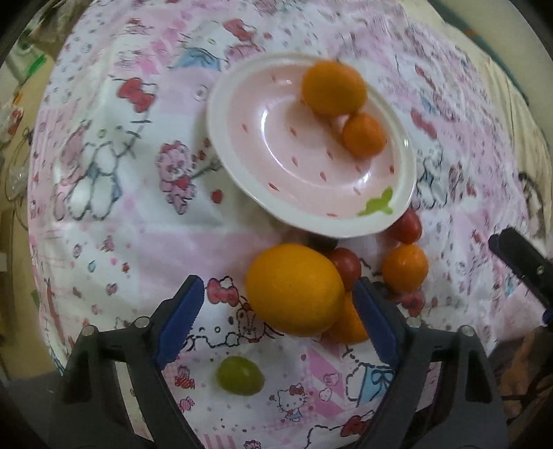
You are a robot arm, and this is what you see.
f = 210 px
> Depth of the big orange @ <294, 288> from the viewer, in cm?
Looks like 10.7 centimetres.
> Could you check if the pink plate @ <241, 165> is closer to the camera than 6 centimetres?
no
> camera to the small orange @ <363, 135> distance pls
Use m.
0.165 metres or so.
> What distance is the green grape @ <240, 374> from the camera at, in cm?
I'd estimate 10.8 centimetres.
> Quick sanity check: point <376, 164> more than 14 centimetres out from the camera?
yes
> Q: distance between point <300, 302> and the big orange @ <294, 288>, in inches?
0.3 inches or so.
